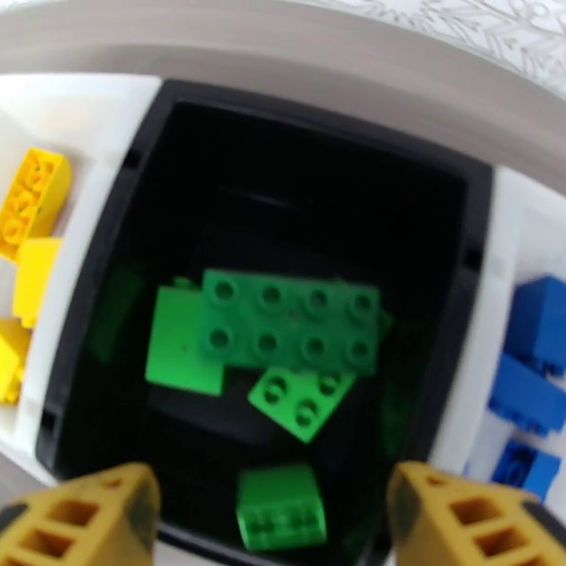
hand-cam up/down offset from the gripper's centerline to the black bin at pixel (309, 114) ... 81 millimeters up.
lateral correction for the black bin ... 8 millimeters right.
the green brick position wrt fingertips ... 1 millimeter left, 45 millimeters down, 21 millimeters forward.
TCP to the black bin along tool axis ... 71 millimeters.
